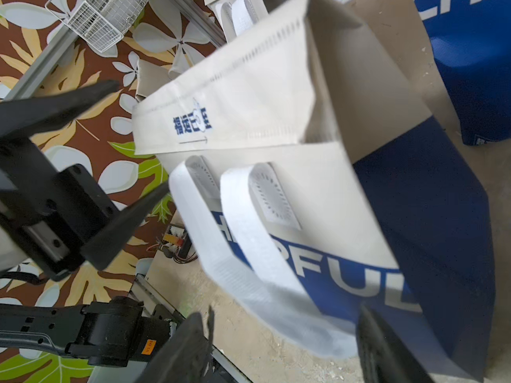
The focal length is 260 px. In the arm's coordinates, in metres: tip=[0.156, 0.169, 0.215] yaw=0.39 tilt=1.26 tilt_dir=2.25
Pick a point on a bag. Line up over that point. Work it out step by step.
Bag: pixel (351, 179)
Spot straight below the gripper: (453, 374)
Offset right in the picture ~ 0.043 m, after correcting for the viewing angle (in raw pixels, the point is left of the landing spot)
Offset up in the picture ~ 0.031 m
Picture right, in the arm's axes = (cos(yaw), sin(yaw)) = (cos(0.39), sin(0.39)) = (0.925, 0.380)
Picture up, in the arm's axes = (-sin(yaw), cos(yaw)) = (-0.380, 0.925)
Move = offset right * picture right + offset up * picture up = 0.043 * (0.925, 0.380) + 0.031 * (-0.380, 0.925) = (0.028, 0.045) m
New position = tip + move = (0.156, 0.169) + (0.028, 0.045) = (0.184, 0.214) m
Distance to move = sqrt(0.028**2 + 0.045**2) = 0.053 m
Lined up already (within 0.02 m)? 0.053 >= 0.02, so no
